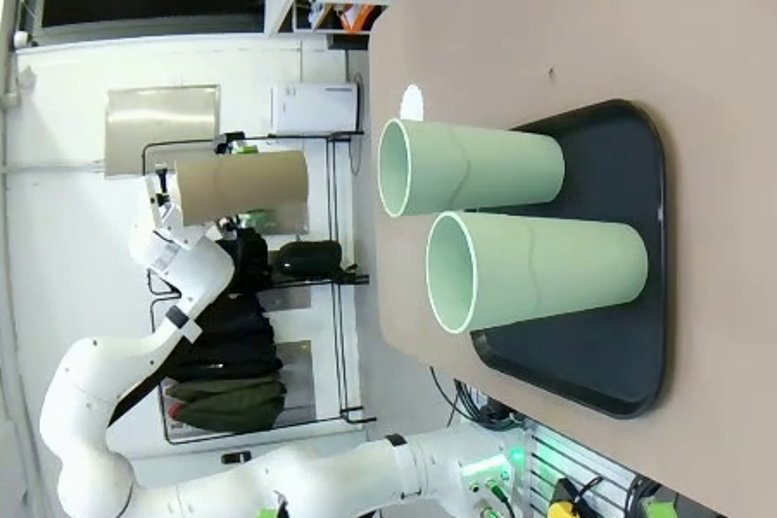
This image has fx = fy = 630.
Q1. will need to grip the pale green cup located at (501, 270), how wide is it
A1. 2.8 inches

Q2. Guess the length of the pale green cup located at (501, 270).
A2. 6.7 inches

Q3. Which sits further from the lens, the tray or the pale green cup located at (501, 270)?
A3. the tray

